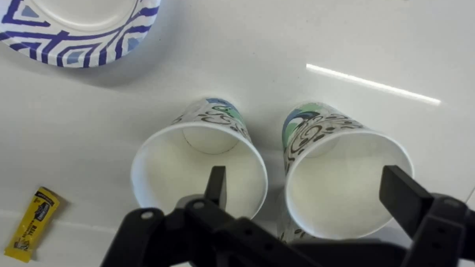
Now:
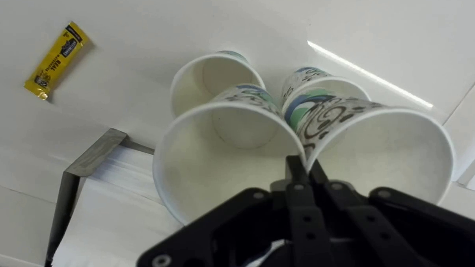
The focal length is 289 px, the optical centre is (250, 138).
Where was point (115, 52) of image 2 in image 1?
[91, 204]
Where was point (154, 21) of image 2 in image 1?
[126, 170]
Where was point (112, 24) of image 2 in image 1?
[82, 181]
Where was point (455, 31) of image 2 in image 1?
[456, 120]
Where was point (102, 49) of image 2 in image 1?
[77, 203]
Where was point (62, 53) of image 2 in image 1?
[36, 218]
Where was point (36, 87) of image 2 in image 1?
[17, 252]
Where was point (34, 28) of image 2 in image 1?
[3, 198]
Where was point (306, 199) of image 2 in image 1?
on the gripper
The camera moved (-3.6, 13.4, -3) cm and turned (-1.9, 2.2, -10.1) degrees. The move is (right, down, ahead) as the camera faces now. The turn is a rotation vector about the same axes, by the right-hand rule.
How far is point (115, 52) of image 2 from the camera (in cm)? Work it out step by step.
Same point in image 1: (91, 204)
Lens distortion: small
Corrected for the turn = (91, 204) rotated by (1.9, -2.2, 10.1) degrees = (69, 165)
Shift in y = 165 - 52 = 113 px
Pixels from centre = 165 - 138 = 27 px
Depth = (focal length * move down - pixels from centre * move ahead) / shift = (289 * 13.4 - 27 * (-3)) / 113 = (3872.6 - (-81)) / 113 = 3953.6 / 113 = 35.0 cm
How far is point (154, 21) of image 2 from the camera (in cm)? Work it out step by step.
Same point in image 1: (126, 170)
Lens distortion: small
Corrected for the turn = (126, 170) rotated by (1.9, -2.2, 10.1) degrees = (110, 137)
Shift in y = 137 - 21 = 116 px
Pixels from centre = 137 - 138 = -1 px
Depth = (focal length * move down - pixels from centre * move ahead) / shift = (289 * 13.4 - (-1) * (-3)) / 116 = (3872.6 - 3) / 116 = 3869.6 / 116 = 33.4 cm
